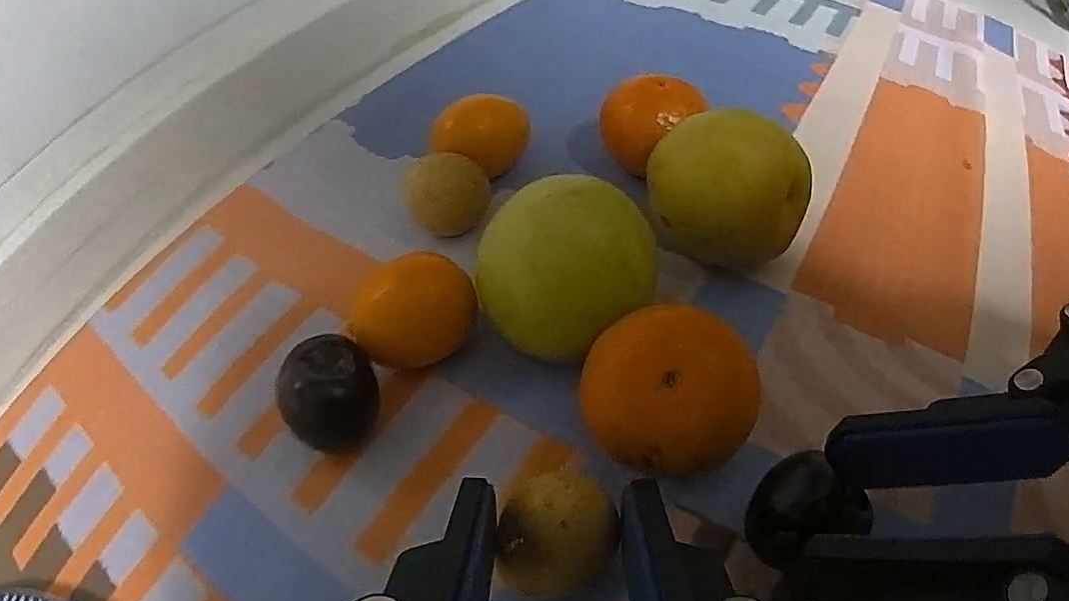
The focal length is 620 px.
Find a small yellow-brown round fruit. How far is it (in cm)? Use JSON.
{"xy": [559, 531], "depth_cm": 11.9}
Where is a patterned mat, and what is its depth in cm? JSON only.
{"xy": [913, 181], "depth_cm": 21.5}
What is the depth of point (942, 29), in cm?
31.4
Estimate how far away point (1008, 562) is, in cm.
7.5
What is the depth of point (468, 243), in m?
0.20
